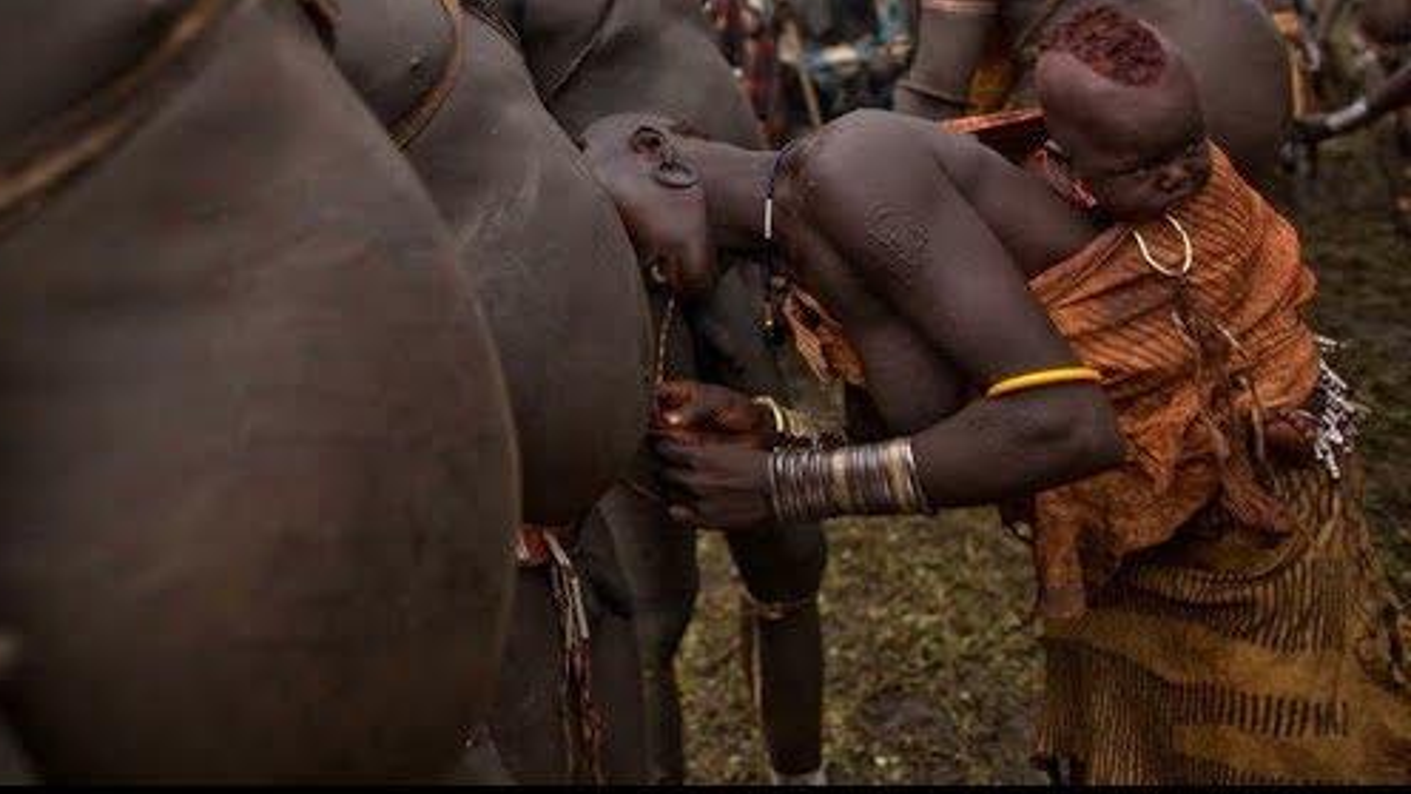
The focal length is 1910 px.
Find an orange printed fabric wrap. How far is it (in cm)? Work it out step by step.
Position in the image: (1176, 382)
Opposite edges: (1068, 616), (1250, 189)
Size in the image = sqrt((1250 - 1068)**2 + (616 - 189)**2) = 464 px
Actual size ~ 40.1 cm
Distance = focal length * actual size / size in the image = 1910 * 40.1 / 464 = 165.1 cm
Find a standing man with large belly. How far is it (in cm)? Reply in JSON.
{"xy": [465, 152], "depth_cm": 154.6}
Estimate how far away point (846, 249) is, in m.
1.653
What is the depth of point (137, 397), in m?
0.983
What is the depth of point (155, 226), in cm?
99.3
